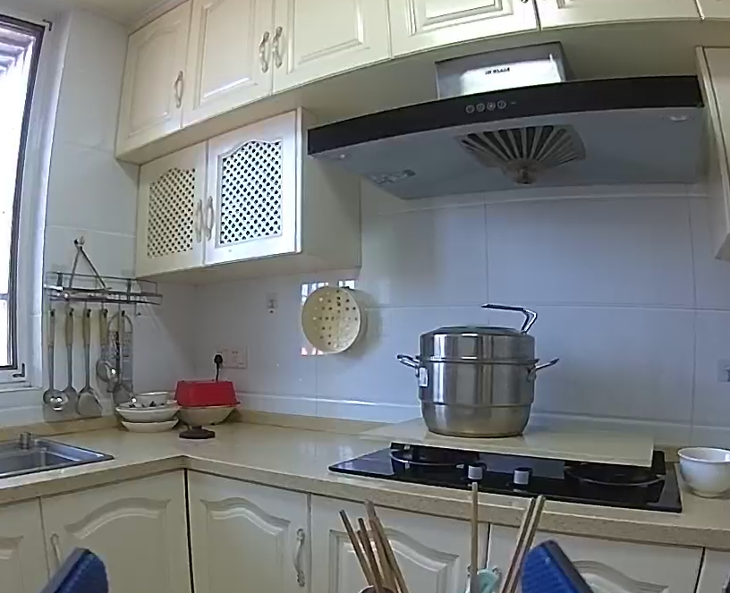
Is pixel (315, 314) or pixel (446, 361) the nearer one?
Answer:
Pixel (446, 361).
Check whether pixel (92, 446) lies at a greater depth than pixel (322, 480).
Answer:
Yes.
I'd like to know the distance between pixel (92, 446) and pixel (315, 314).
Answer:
Approximately 0.81 metres.
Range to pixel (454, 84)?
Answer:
Approximately 1.24 metres.
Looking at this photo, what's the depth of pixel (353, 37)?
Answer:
Approximately 1.33 metres.
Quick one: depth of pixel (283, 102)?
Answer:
Approximately 1.50 metres.
